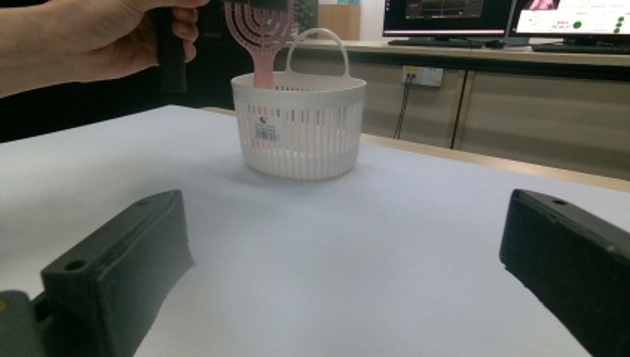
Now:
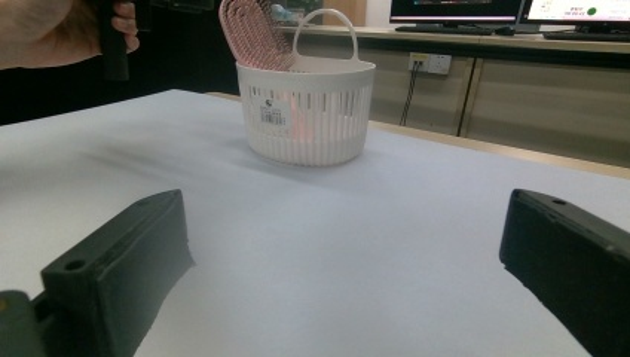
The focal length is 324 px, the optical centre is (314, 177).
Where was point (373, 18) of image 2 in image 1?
[367, 32]
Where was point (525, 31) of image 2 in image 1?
[514, 44]
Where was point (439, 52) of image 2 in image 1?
[431, 65]
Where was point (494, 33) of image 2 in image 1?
[484, 46]
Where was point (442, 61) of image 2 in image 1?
[434, 74]
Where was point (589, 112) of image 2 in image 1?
[578, 122]
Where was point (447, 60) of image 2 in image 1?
[440, 72]
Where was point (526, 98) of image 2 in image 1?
[517, 109]
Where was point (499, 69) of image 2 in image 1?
[490, 81]
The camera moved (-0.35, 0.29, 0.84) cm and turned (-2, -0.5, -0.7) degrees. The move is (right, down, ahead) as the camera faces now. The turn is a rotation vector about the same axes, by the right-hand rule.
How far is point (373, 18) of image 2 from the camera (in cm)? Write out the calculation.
Match in image 1: (367, 32)
Lens distortion: small
Without the rotation = (367, 32) rotated by (2, 0.5, 0.7) degrees = (373, 19)
Shift in y = 19 - 18 = 1 px, too small to triangulate
Depth ≈ 365.0 cm
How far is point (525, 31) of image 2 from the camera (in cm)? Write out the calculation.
Match in image 1: (514, 44)
Lens distortion: small
Without the rotation = (514, 44) rotated by (2, 0.5, 0.7) degrees = (523, 32)
Shift in x = 523 - 525 = -2 px, too small to triangulate
Depth ≈ 144.7 cm
